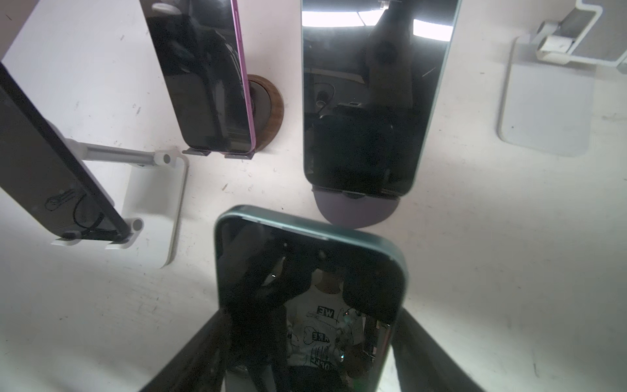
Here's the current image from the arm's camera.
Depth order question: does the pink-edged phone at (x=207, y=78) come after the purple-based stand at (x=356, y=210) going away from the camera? No
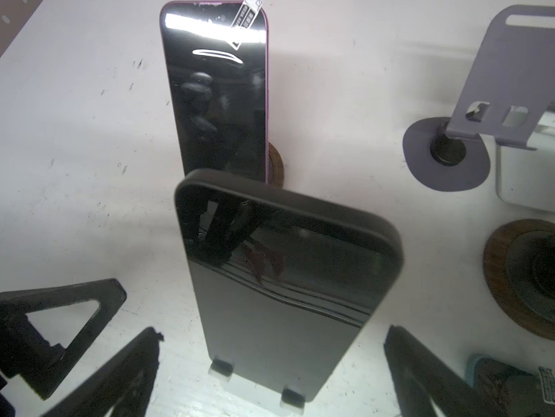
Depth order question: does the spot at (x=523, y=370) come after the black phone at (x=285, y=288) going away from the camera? Yes
